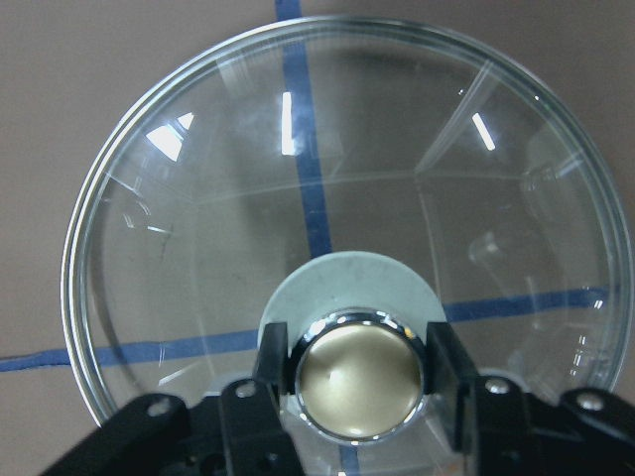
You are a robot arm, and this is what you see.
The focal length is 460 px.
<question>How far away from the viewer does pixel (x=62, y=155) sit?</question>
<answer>200 mm</answer>
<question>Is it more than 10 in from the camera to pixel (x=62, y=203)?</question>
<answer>no</answer>
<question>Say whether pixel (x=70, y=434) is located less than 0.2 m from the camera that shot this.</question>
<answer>no</answer>
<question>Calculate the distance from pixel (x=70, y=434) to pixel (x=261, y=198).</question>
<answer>159 mm</answer>
